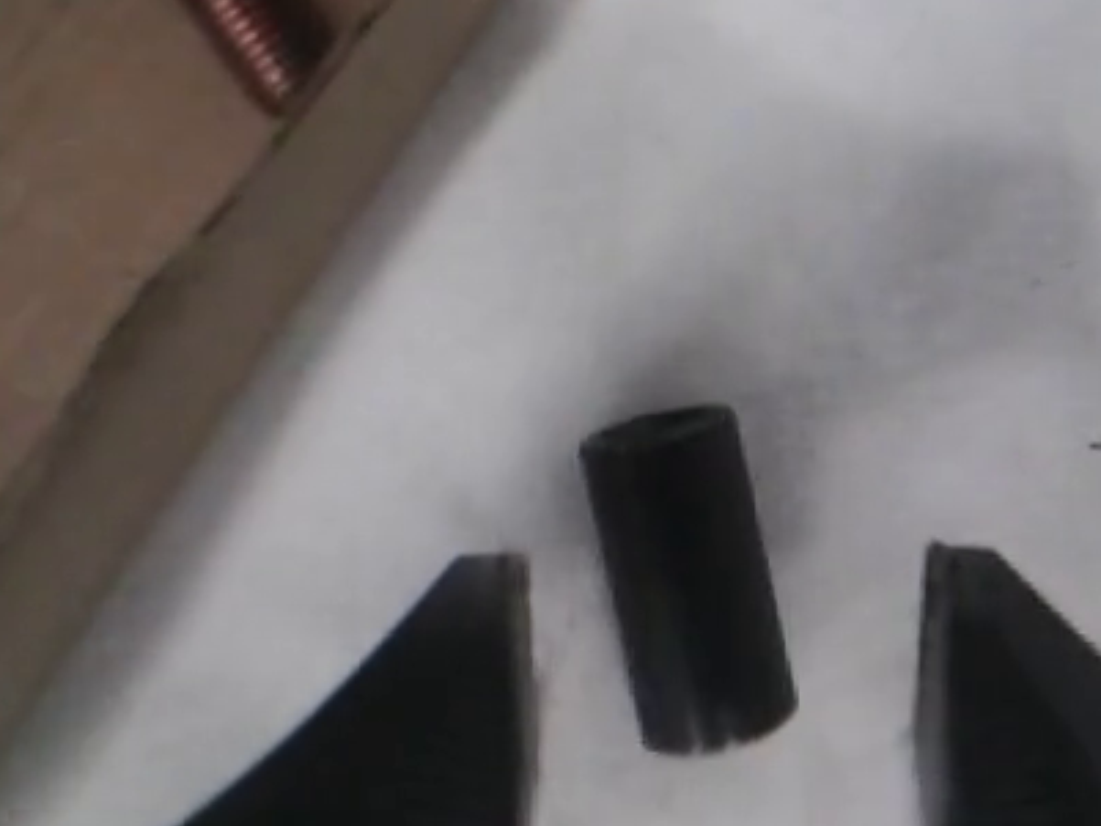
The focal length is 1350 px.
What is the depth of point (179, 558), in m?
0.150
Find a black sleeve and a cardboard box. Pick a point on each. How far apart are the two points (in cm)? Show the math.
Black sleeve: pixel (687, 580), depth ≈ 14.2 cm
Cardboard box: pixel (80, 218), depth ≈ 14.8 cm
Offset across the image ≈ 7.6 cm
Depth offset = 14.8 - 14.2 = 0.6 cm
Total distance = sqrt(offset across the image^2 + depth offset^2) = sqrt(7.6^2 + 0.6^2) = 7.6 cm
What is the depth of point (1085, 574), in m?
0.163
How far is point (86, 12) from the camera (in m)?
0.148
